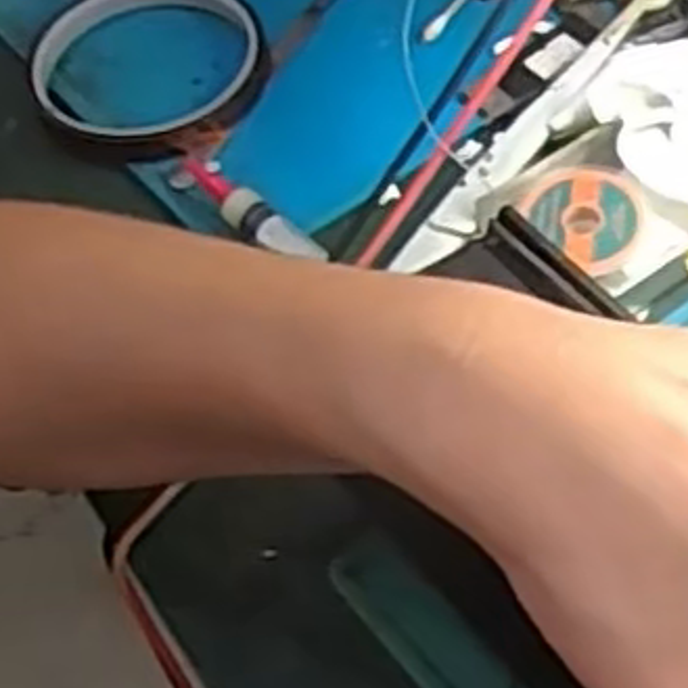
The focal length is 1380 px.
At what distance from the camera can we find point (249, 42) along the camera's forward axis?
0.53 metres

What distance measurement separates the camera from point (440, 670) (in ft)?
1.25

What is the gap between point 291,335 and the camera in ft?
0.98

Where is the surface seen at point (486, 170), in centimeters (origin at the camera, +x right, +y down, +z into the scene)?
(4.9, -6.0, 47.8)

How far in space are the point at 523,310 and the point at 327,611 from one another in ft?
0.47

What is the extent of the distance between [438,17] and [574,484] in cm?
31.4

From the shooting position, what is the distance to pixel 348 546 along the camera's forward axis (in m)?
0.40

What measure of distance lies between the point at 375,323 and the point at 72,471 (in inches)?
5.01

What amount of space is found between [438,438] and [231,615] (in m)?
0.15

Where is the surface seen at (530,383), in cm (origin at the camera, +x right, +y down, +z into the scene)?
(3.6, 0.8, 26.8)

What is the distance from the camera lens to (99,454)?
0.37m

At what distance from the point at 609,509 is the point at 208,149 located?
0.941 ft

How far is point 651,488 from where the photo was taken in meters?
0.26

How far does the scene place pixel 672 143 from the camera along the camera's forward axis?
0.47 meters

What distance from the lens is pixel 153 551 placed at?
1.391 ft

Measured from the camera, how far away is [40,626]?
4.096ft

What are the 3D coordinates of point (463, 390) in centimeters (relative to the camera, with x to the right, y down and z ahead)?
(2.3, 0.9, 27.1)
